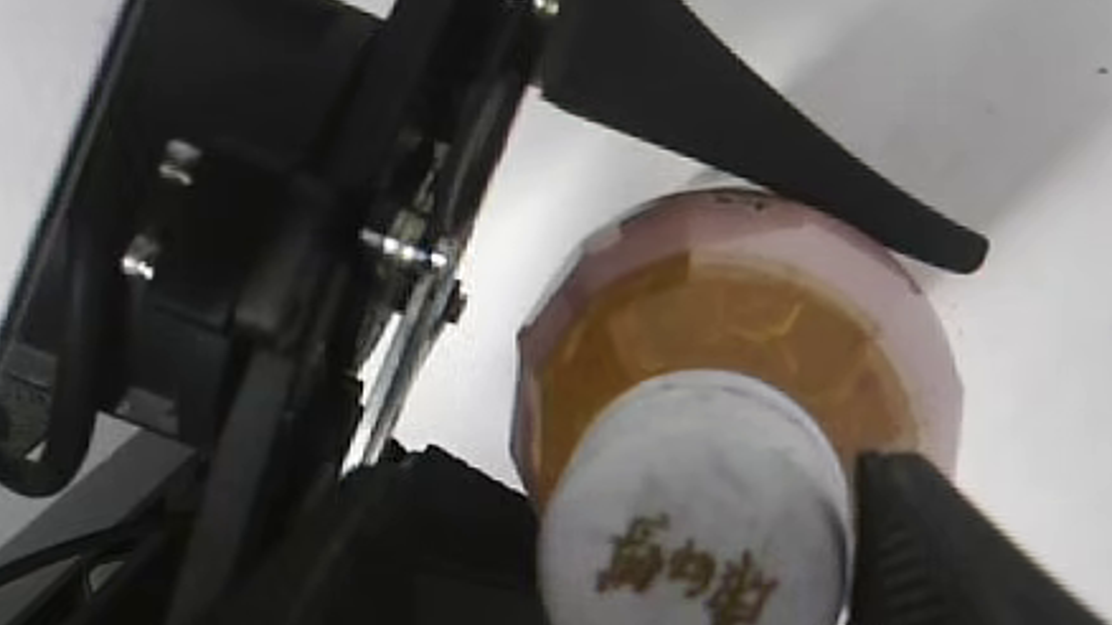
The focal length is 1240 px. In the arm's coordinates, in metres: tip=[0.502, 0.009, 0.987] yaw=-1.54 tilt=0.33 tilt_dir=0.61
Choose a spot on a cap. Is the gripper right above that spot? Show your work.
Cap: pixel (696, 539)
Spot straight below the gripper: (633, 554)
Offset right in the picture ≈ 0.006 m
Offset up in the picture ≈ 0.004 m
Picture right, in the arm's axes = (cos(yaw), sin(yaw)) = (cos(-1.54), sin(-1.54)) = (0.031, -1.000)
Picture up, in the arm's axes = (-sin(yaw), cos(yaw)) = (1.000, 0.031)
Move = offset right * picture right + offset up * picture up = 0.006 * (0.031, -1.000) + 0.004 * (1.000, 0.031) = (0.004, -0.006) m
Goal = tip + move = (0.502, 0.009) + (0.004, -0.006) = (0.506, 0.003) m
Length of the move = sqrt(0.004^2 + (-0.006)^2) = 0.007 m
Lined up (within 0.02 m)? 0.007 < 0.02, so yes
